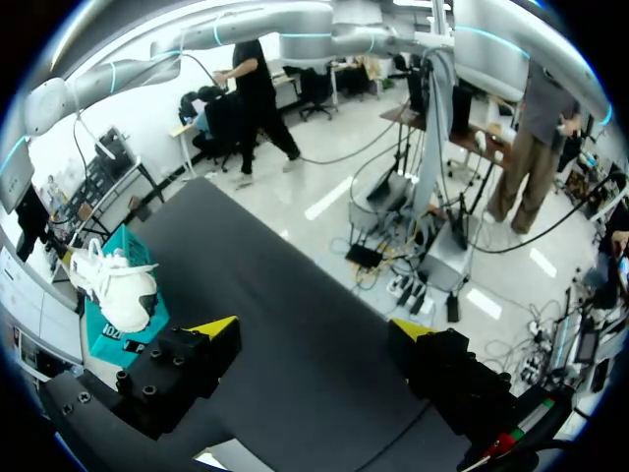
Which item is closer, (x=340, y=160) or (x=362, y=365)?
(x=362, y=365)

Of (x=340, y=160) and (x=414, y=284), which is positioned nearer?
(x=414, y=284)

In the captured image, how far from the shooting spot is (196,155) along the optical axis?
8.560ft

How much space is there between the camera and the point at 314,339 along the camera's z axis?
15.12 inches

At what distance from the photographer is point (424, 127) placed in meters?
0.875

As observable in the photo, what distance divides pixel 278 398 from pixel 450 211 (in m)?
1.192

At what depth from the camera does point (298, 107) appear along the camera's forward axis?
3403mm

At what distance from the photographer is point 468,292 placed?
3.419ft

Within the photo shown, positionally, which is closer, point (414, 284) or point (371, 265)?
point (414, 284)

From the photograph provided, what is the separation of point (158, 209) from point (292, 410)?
39.17 inches

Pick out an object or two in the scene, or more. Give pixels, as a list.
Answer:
- sneaker (119,285)

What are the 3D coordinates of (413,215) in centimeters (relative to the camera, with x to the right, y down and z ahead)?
(52.7, -13.7, 102.2)

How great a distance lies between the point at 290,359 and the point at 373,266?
2.850 ft

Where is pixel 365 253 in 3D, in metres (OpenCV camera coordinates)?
(0.295, 0.070, 1.202)

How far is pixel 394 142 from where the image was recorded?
220.3cm

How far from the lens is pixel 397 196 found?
3.806ft

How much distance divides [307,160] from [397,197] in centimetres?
132.5

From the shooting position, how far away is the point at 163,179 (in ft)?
8.024
